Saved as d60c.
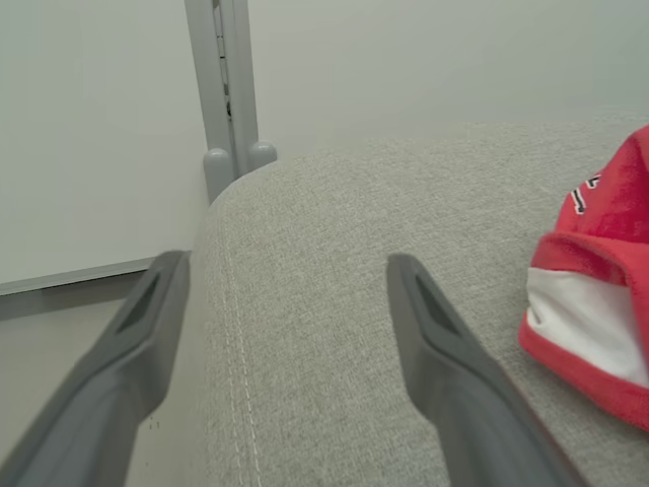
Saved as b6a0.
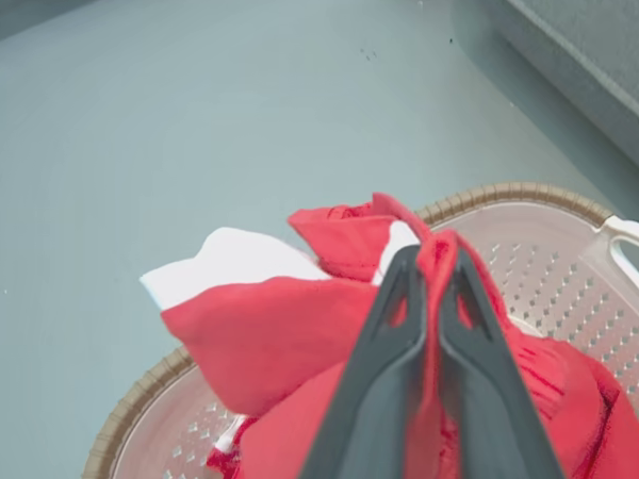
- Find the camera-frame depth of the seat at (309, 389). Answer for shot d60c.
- 19.4 centimetres
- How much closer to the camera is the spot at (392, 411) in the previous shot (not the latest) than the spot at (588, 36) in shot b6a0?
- 16.8 centimetres
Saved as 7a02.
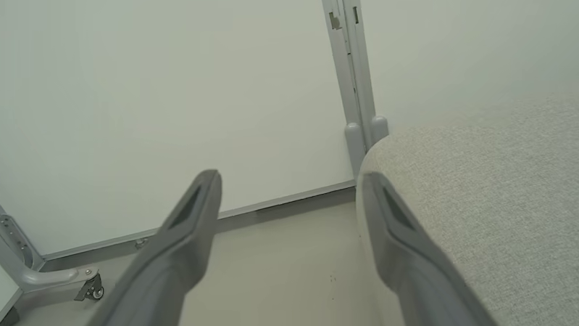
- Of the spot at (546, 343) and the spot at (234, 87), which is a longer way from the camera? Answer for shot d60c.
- the spot at (234, 87)
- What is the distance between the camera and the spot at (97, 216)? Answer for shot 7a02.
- 95.5 centimetres
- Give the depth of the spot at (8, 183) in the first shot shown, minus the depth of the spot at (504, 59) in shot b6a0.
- 9.3 centimetres
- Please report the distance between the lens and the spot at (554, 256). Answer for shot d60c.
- 17.4 centimetres
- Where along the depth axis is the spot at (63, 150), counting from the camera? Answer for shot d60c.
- 62.0 centimetres
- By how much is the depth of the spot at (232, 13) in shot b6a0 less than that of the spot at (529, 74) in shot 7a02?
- 22.3 centimetres
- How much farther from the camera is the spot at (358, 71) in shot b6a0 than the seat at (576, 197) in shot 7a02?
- 23.3 centimetres
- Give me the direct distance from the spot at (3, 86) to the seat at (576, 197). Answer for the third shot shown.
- 104.9 centimetres
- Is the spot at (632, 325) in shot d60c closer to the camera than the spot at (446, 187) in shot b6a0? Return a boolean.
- true
